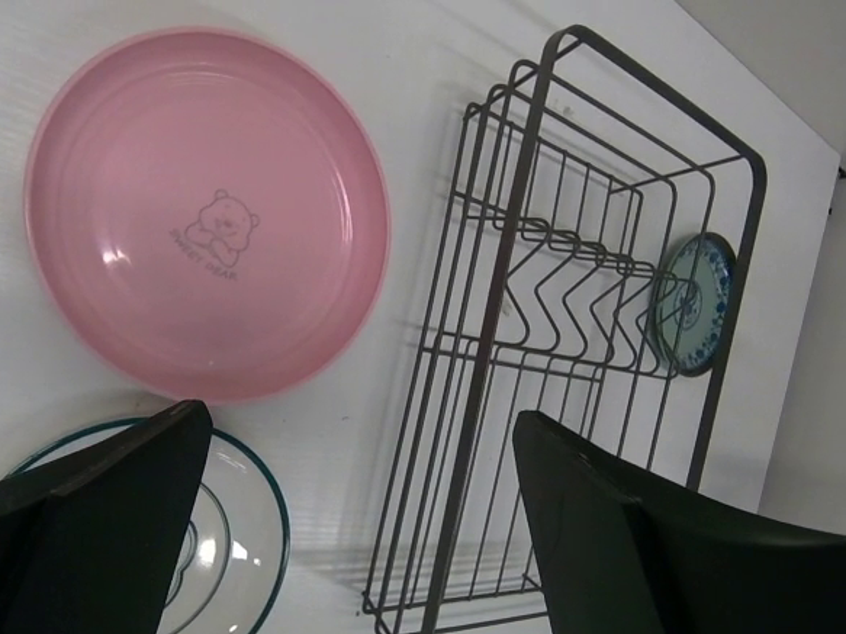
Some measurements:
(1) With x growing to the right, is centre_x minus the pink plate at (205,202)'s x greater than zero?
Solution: Yes.
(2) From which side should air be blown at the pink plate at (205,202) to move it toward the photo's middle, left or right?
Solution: Left.
